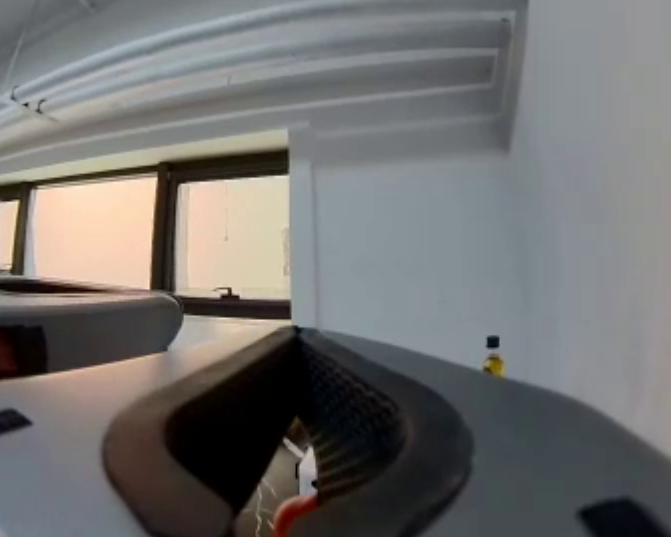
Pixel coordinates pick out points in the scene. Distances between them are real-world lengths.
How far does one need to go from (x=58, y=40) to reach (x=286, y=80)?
236.8cm

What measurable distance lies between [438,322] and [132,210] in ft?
6.753

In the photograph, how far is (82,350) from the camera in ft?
0.314

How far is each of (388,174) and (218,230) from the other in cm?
108.9

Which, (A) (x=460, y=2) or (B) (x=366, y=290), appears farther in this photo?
(B) (x=366, y=290)

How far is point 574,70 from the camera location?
2.193ft

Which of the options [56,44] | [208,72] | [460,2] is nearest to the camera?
[460,2]

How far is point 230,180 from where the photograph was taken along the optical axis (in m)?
1.747

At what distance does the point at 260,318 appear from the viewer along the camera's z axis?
174.1cm

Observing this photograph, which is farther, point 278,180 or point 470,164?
point 278,180

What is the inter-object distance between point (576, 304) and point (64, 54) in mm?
3535

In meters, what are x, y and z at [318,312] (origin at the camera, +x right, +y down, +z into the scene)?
(-0.076, 0.201, 1.404)

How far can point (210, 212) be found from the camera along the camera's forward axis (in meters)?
1.781

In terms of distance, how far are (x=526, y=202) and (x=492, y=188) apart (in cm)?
16.6

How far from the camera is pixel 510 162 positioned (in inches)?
49.32

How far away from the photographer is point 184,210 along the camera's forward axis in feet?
5.940

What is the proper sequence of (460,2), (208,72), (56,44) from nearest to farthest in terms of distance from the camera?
(460,2), (208,72), (56,44)

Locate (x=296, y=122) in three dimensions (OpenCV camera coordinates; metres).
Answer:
(-0.189, -0.717, 1.361)

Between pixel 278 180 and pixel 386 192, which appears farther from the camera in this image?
pixel 278 180

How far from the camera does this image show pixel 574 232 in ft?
2.870

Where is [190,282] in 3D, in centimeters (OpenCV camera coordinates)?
(-91.4, 11.9, 182.9)

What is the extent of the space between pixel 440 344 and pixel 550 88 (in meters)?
1.092

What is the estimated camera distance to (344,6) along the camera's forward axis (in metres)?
0.798
